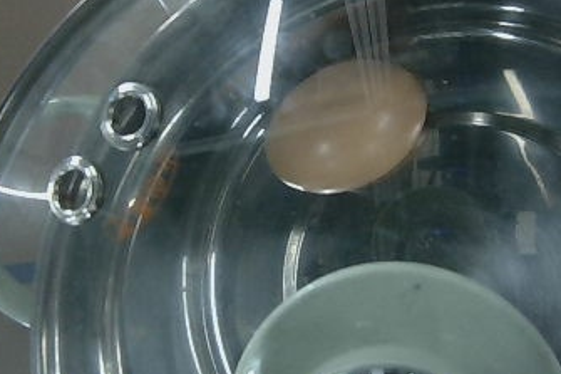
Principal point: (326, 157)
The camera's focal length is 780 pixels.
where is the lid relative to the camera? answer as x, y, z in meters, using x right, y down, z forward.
[0.061, -0.025, 0.259]
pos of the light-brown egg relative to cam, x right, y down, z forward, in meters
[0.007, -0.012, 0.271]
